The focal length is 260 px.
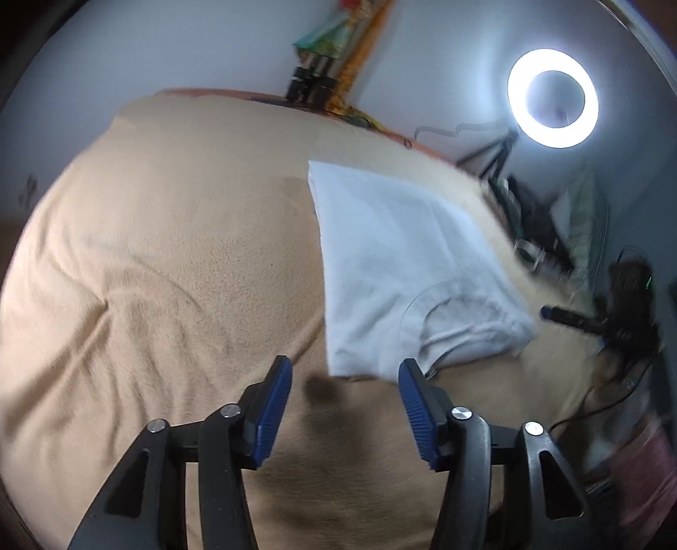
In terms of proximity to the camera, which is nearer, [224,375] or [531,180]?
[224,375]

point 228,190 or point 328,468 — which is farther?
point 228,190

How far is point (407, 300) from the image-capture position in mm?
187

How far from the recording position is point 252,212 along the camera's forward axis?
0.633 feet

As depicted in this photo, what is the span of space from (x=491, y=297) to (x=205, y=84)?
0.565m

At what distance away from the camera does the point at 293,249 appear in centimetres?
19.0

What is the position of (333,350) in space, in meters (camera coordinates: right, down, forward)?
(-0.003, 0.035, 0.148)

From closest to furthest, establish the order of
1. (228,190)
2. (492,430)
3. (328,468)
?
(492,430) → (328,468) → (228,190)

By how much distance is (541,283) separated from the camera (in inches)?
15.79

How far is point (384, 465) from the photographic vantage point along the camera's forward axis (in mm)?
131

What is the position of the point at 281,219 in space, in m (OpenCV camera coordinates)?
(-0.046, -0.056, 0.202)

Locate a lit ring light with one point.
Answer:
[551,100]

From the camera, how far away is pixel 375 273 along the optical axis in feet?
0.620

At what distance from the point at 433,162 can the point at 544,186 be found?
0.576 m

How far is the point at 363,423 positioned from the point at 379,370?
0.035 metres

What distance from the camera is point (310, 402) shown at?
0.137 m

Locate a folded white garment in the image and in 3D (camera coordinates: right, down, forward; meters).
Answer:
[405, 270], at (0.054, -0.015, 0.206)

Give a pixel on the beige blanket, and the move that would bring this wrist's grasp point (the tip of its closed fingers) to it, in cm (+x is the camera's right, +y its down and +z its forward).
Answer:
(169, 254), offset (-11.2, -5.8, 1.5)

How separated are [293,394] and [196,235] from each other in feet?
0.407

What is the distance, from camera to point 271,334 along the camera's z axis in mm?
150
